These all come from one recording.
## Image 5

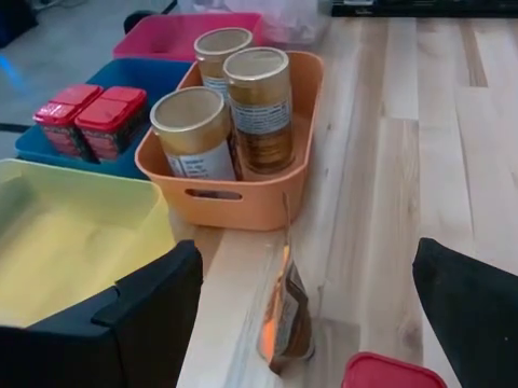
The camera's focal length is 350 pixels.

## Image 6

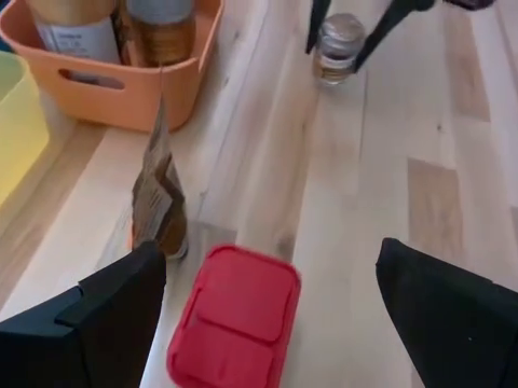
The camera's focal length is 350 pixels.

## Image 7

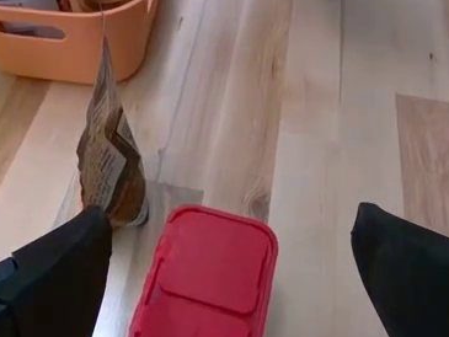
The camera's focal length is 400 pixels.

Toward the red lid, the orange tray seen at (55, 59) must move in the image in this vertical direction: down.
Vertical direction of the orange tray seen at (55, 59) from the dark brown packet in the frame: up
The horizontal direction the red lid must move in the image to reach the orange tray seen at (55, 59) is left.
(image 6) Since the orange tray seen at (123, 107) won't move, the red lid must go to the left in the image to meet it.
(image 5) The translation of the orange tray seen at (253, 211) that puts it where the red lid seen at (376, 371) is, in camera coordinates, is 6.6cm to the right, 7.2cm down and 12.7cm back.
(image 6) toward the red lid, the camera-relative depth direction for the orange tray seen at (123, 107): closer
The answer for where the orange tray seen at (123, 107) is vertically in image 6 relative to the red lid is up.
